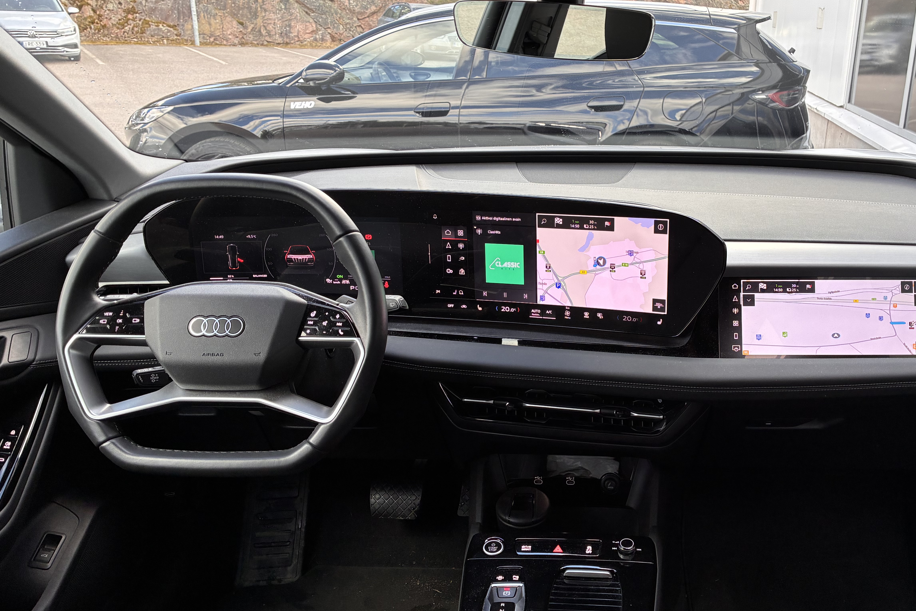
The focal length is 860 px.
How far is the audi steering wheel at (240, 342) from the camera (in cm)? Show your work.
Endpoints: (55, 330), (386, 330)
Physical size ≈ 38.0 cm
Apparent size = 386 − 55 = 331 px
Distance = focal length × physical size ÷ apparent size = 860 × 38.0 ÷ 331 = 98.7 cm
